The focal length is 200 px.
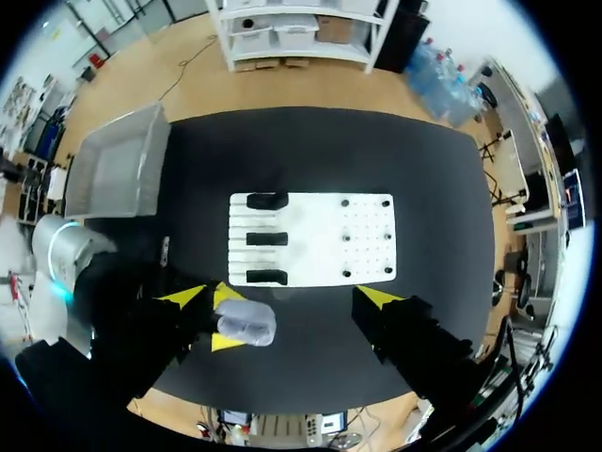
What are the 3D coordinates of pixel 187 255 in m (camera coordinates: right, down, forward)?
(-0.187, 0.066, 0.331)

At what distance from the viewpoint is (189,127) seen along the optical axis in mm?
369

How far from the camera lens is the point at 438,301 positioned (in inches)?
12.13

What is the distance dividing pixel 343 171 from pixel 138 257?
45.3cm

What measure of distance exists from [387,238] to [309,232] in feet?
0.458

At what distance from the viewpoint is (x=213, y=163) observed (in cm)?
35.5

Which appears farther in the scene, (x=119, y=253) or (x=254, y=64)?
(x=254, y=64)

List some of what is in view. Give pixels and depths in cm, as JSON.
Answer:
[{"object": "board", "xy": [320, 241], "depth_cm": 32.7}, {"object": "case", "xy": [245, 323], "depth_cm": 14.5}]

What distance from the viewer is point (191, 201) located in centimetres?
34.5

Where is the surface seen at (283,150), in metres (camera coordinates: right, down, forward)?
(-0.010, -0.130, 0.356)

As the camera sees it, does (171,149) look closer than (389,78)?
Yes

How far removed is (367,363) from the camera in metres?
0.297

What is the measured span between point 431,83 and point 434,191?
1.430 m

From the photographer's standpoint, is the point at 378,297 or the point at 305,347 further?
the point at 305,347

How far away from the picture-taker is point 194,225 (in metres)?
0.338

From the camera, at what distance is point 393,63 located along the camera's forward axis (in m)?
1.142

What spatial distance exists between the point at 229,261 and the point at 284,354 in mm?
201

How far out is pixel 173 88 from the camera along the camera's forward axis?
127.6cm
